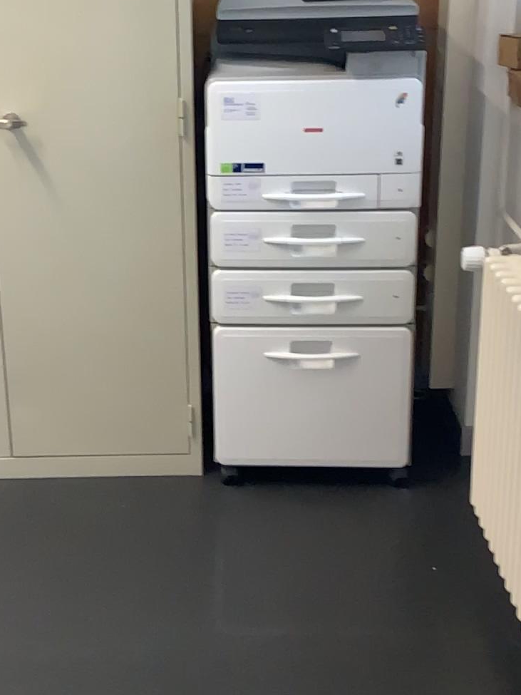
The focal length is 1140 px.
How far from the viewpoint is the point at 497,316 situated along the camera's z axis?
2.31 m

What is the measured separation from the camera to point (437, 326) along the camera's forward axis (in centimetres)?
315

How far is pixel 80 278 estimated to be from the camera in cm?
279

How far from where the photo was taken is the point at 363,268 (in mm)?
2715

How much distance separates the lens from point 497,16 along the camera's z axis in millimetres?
2729

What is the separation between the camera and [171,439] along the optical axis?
2976mm

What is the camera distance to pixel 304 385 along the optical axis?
2843 mm

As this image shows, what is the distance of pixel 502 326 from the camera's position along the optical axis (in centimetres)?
228

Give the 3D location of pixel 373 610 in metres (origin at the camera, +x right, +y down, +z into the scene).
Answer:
(0.24, 0.55, 2.48)

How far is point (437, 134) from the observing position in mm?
2967

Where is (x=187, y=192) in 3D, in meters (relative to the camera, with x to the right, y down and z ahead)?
(-0.18, -0.38, 2.78)

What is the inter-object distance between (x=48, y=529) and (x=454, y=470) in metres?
1.07

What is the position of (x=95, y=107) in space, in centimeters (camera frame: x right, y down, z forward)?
(-39, -56, 262)

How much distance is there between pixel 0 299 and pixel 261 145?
767mm
